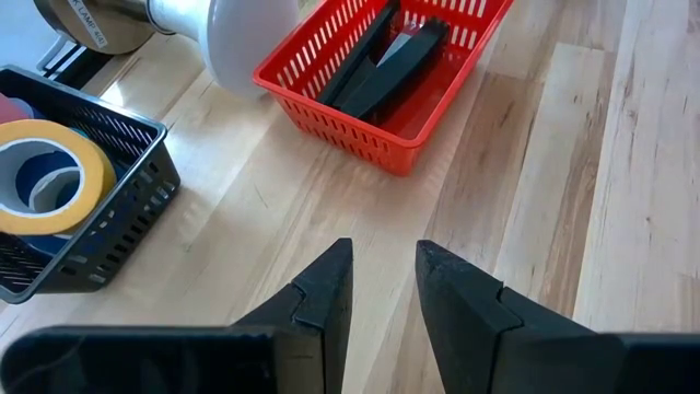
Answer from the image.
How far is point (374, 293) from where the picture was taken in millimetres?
approximately 205 mm
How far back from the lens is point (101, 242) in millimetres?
approximately 199 mm
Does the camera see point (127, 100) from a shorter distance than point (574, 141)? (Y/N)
N
